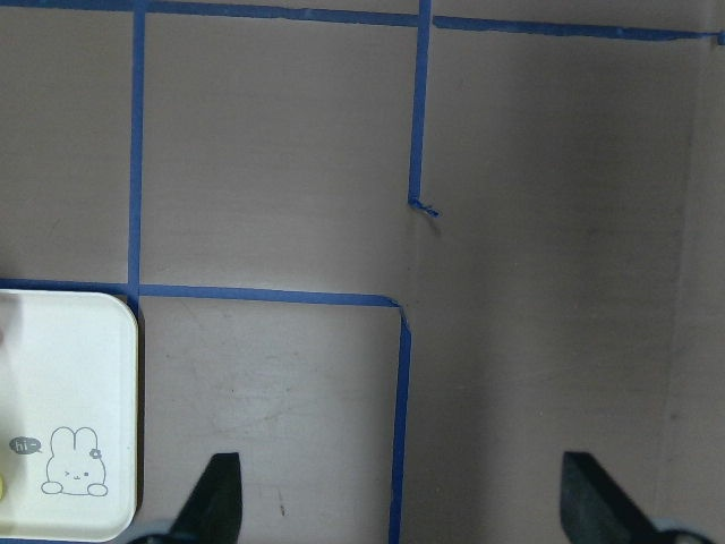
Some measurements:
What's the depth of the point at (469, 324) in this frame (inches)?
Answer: Approximately 18 inches.
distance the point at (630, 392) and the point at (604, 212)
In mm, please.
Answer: About 162 millimetres.
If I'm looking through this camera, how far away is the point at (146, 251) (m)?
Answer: Maybe 0.46 metres.
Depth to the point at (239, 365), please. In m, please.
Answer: Around 0.46 metres.
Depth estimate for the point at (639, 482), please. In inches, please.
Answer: About 19 inches from the camera.
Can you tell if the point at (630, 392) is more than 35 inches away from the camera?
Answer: nope
